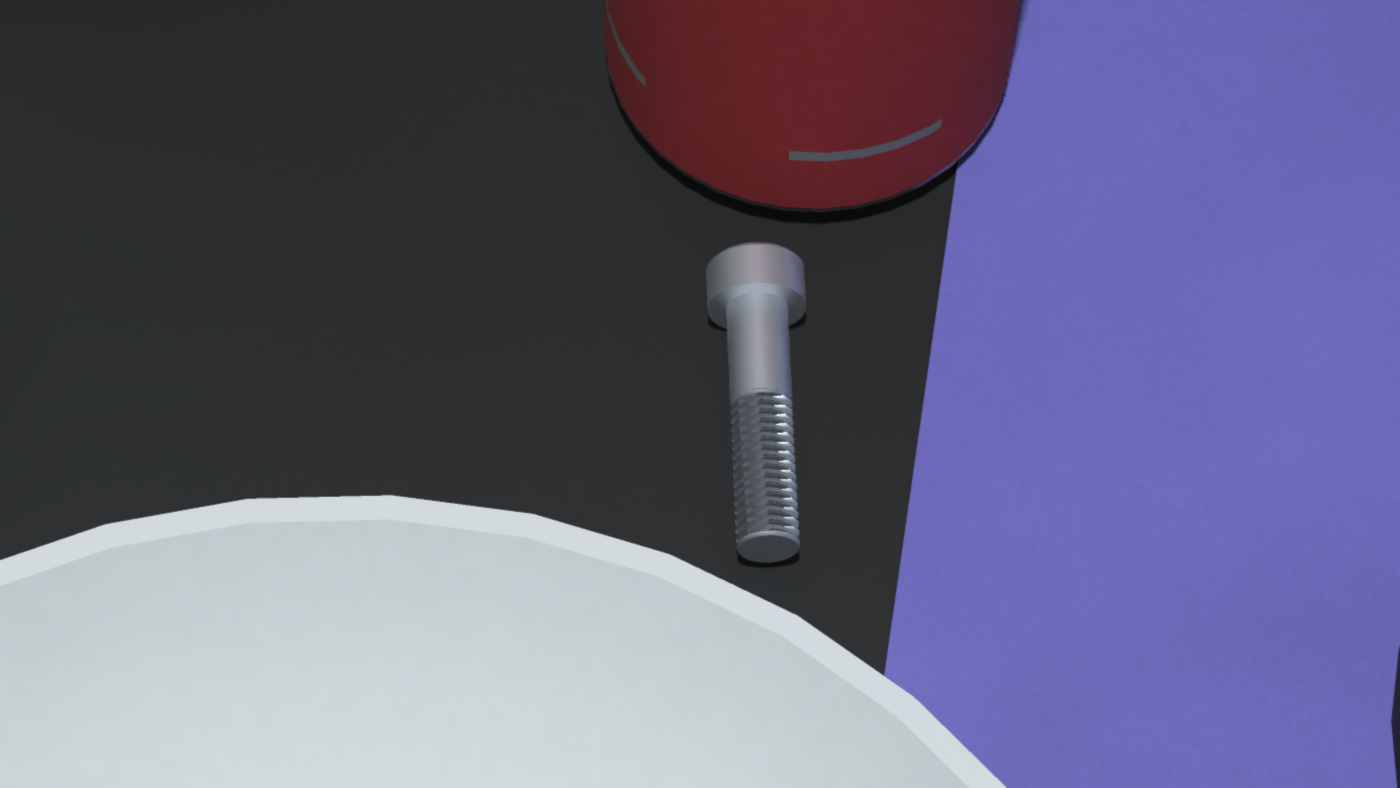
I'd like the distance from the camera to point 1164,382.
20.7in

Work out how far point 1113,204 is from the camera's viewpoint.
21.2in

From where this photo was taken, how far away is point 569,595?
18.2in

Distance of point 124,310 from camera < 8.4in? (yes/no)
no

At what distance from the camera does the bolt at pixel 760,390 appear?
20.2in

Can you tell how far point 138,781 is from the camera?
18.5in

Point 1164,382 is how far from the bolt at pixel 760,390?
2.1in

